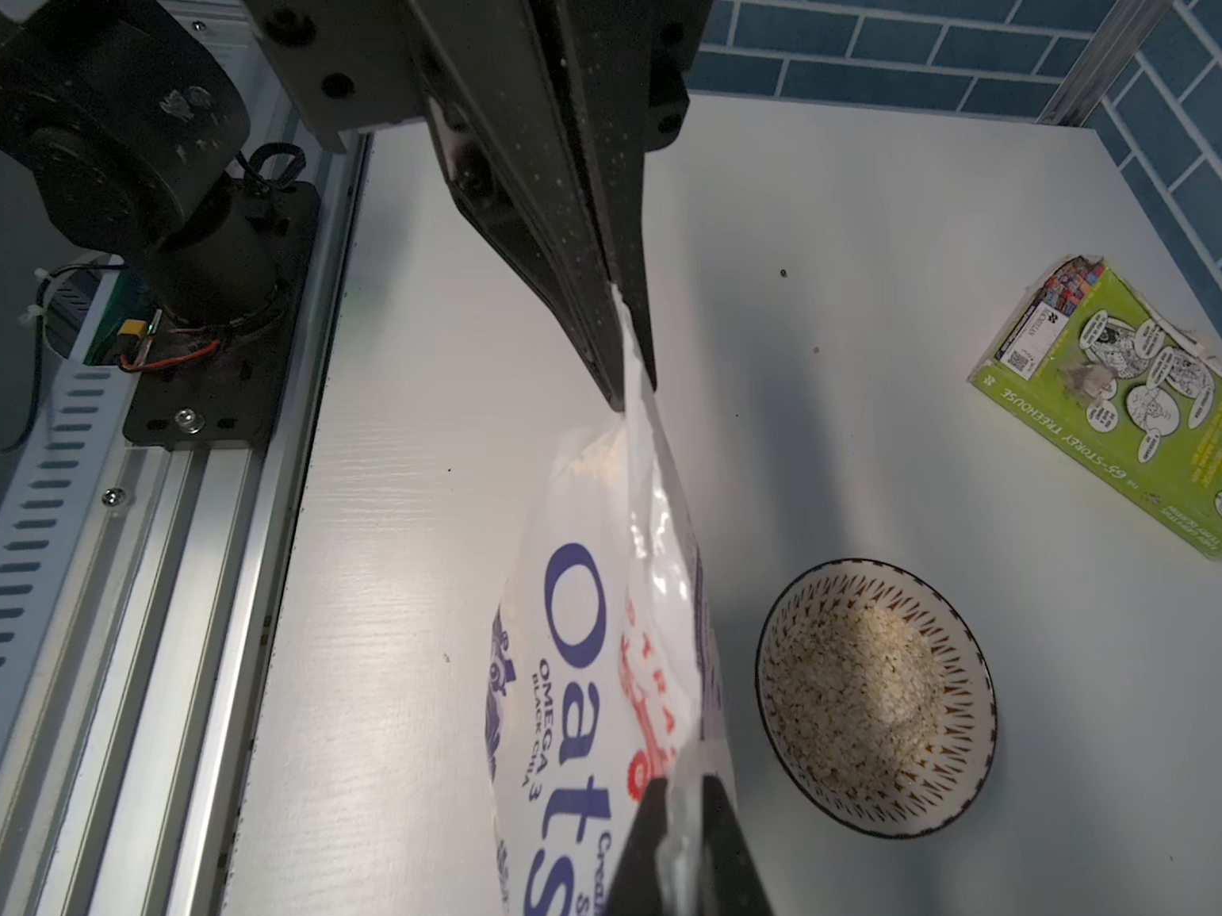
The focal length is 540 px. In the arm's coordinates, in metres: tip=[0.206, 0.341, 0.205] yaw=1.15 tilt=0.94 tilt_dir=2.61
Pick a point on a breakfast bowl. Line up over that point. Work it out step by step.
Breakfast bowl: pixel (964, 684)
Spot straight below the gripper: (674, 798)
Gap right in the picture ~ 0.172 m
Gap up in the picture ~ 0.046 m
Picture right, in the arm's axes = (cos(yaw), sin(yaw)) = (cos(1.15), sin(1.15)) = (0.408, 0.913)
Picture up, in the arm's axes = (-sin(yaw), cos(yaw)) = (-0.913, 0.408)
Move = gap right * picture right + gap up * picture up = 0.172 * (0.408, 0.913) + 0.046 * (-0.913, 0.408) = (0.028, 0.176) m
Target = tip + move = (0.206, 0.341) + (0.028, 0.176) = (0.234, 0.517) m
Length of the move = sqrt(0.028**2 + 0.176**2) = 0.178 m
Lined up before the move (within 0.02 m)? 0.178 >= 0.02, so no
